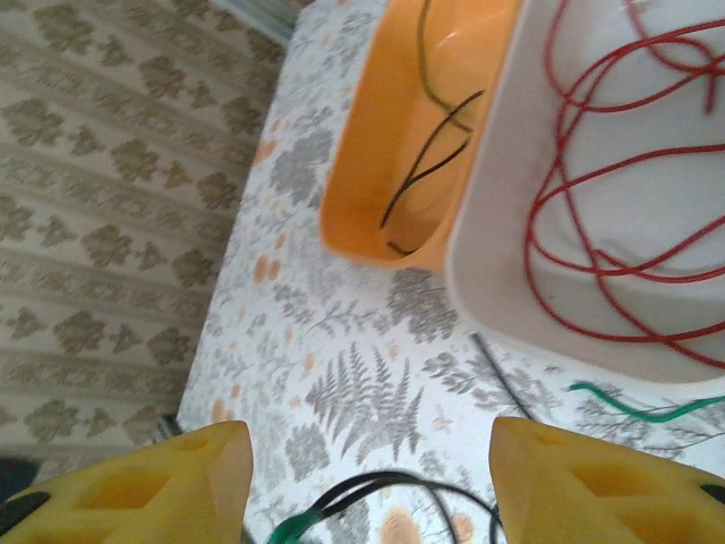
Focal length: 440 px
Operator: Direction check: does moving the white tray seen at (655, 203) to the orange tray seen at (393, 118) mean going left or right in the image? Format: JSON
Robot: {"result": "left"}
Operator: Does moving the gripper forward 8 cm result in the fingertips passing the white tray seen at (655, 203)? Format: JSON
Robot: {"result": false}
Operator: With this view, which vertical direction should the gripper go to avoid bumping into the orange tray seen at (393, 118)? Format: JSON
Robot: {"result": "down"}
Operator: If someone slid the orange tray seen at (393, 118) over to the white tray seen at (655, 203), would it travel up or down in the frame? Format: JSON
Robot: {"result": "down"}
